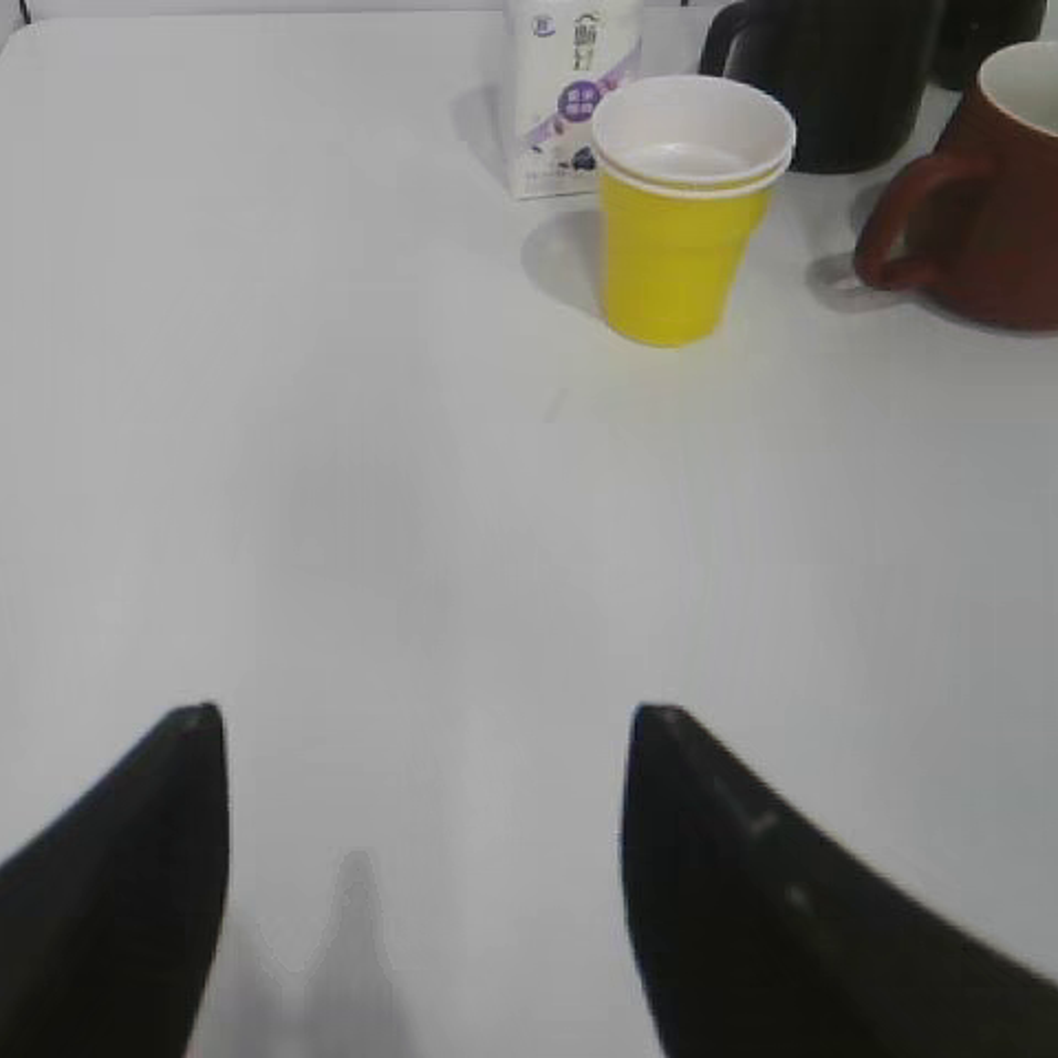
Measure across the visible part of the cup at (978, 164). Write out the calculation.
Actual size ~ 9.2 cm
Opposite edges: (978, 76), (978, 320)
Apparent size = 320 - 76 = 244 px
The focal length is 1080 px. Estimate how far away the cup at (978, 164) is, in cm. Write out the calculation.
Distance from the camera = focal length * actual size / apparent size = 1080 * 9.2 / 244 = 40.7 cm
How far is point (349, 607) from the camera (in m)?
0.353
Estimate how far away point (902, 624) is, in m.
0.341
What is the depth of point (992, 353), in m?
0.427
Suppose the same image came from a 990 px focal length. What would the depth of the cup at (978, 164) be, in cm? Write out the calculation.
Distance from the camera = focal length * actual size / apparent size = 990 * 9.2 / 244 = 37.3 cm
